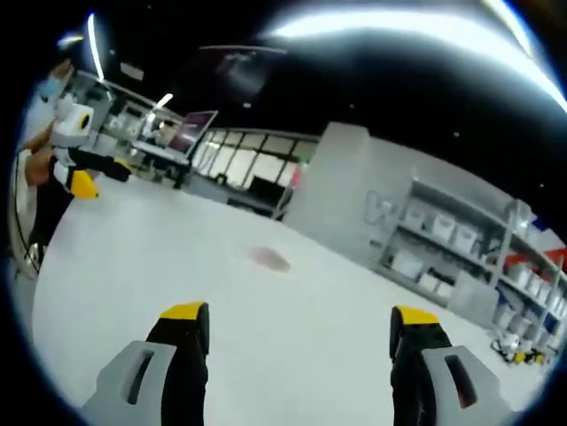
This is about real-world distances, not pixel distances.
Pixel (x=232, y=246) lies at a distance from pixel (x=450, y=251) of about 2.80 metres.
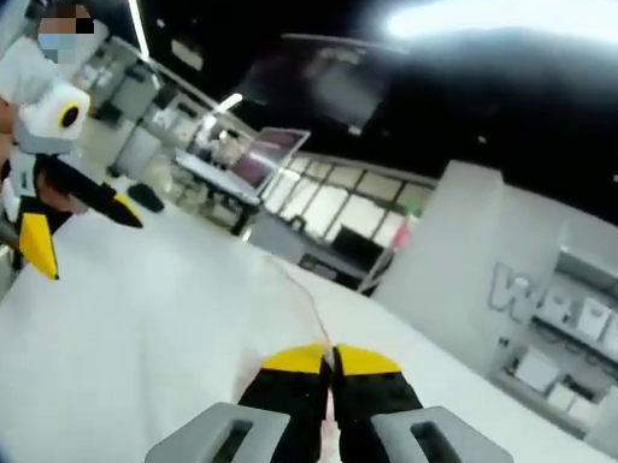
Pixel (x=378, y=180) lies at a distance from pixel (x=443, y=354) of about 3.89 metres.
